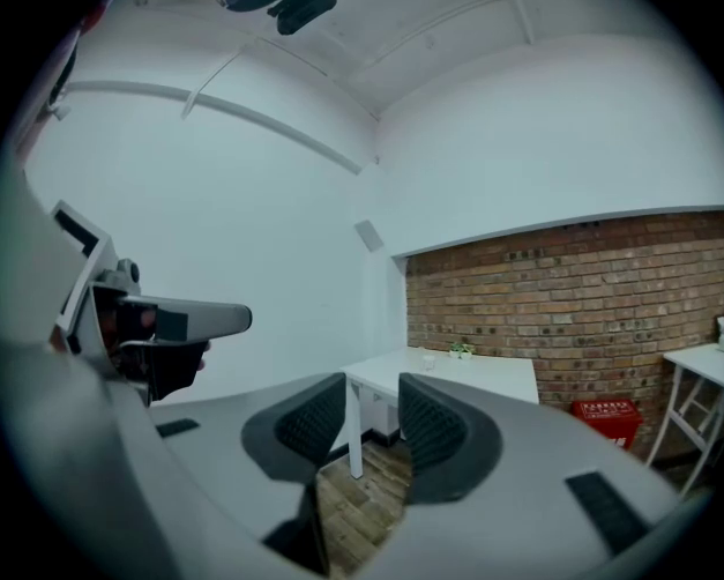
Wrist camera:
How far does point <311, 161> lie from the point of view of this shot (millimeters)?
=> It's 999 millimeters away.
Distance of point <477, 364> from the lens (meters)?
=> It's 0.737 meters away.
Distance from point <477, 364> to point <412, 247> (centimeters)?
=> Somewhere around 78.6 centimeters.
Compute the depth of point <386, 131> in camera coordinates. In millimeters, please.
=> Point <386, 131> sits about 1330 millimeters away.
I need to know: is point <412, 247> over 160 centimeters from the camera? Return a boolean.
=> false
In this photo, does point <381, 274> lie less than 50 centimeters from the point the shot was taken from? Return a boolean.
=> false
